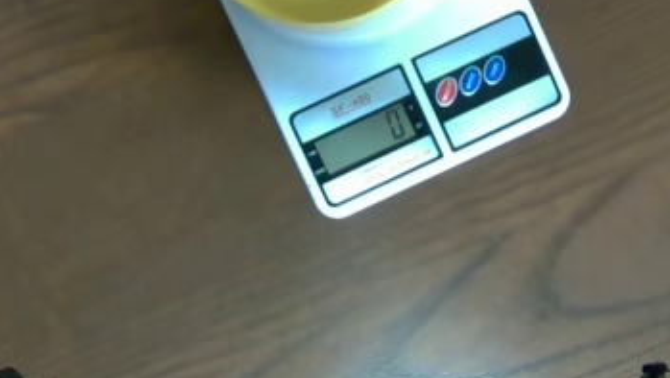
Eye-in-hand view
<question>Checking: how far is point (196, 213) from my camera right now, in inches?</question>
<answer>13.9</answer>
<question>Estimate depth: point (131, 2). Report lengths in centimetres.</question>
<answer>36.6</answer>
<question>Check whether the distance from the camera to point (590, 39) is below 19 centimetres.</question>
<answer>no</answer>
